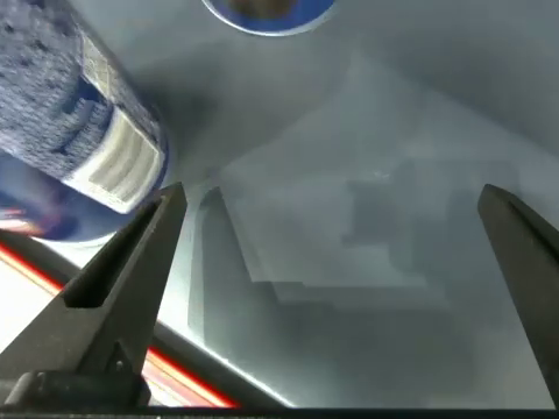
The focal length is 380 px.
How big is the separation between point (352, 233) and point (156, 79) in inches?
3.79

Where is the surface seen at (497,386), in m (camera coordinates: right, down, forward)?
(0.073, 0.059, 0.122)

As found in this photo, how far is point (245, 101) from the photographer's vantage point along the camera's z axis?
5.78 inches

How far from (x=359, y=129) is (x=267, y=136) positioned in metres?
0.035

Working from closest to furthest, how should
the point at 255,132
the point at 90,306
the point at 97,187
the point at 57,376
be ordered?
the point at 57,376, the point at 90,306, the point at 97,187, the point at 255,132

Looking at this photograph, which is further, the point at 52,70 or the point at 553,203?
the point at 553,203

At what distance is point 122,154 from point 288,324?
0.076m

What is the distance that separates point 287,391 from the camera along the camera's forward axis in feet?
0.422

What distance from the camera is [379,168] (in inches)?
5.50

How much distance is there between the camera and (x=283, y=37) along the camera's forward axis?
15.3cm

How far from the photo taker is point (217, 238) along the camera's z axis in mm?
140

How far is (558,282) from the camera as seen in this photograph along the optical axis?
8.0cm

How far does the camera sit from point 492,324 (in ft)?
0.415

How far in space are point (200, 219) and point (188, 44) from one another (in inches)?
2.78

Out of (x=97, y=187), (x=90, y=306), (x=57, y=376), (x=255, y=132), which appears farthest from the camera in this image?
(x=255, y=132)

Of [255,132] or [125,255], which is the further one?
[255,132]

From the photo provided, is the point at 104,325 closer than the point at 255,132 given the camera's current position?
Yes

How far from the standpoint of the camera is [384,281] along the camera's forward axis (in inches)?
5.15

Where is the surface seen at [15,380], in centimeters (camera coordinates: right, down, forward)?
(-4.3, 2.8, 6.4)

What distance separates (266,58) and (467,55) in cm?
8.1

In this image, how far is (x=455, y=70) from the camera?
14.7cm

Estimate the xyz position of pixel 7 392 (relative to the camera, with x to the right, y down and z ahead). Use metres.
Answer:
(-0.044, 0.030, 0.064)
